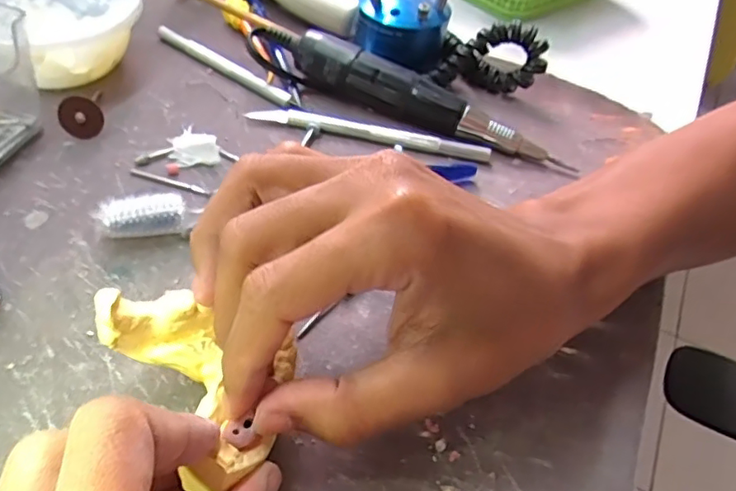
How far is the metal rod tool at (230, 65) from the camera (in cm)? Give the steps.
Opposite edges: (158, 28), (291, 104)
True size parallel to the image plane: about 9.7 cm
Size in the image = sqrt((291 - 158)^2 + (104 - 28)^2) = 153 px
Focal length: about 570 px
Depth = focal length * true size / size in the image = 570 * 9.7 / 153 = 36.1 cm
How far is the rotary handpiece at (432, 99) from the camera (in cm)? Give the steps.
Opposite edges: (293, 57), (574, 170)
True size parallel to the image plane: about 17.5 cm
Size in the image = sqrt((574 - 293)^2 + (170 - 57)^2) = 303 px
Depth = focal length * true size / size in the image = 570 * 17.5 / 303 = 32.9 cm
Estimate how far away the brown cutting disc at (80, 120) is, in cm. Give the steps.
Opposite edges: (57, 117), (104, 117)
True size parallel to the image plane: about 2.5 cm
Size in the image = 104 - 57 = 47 px
Depth = focal length * true size / size in the image = 570 * 2.5 / 47 = 30.3 cm
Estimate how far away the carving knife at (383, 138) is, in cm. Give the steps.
Opposite edges: (253, 112), (491, 155)
True size parallel to the image plane: about 13.7 cm
Size in the image = sqrt((491 - 253)^2 + (155 - 112)^2) = 242 px
Depth = focal length * true size / size in the image = 570 * 13.7 / 242 = 32.3 cm
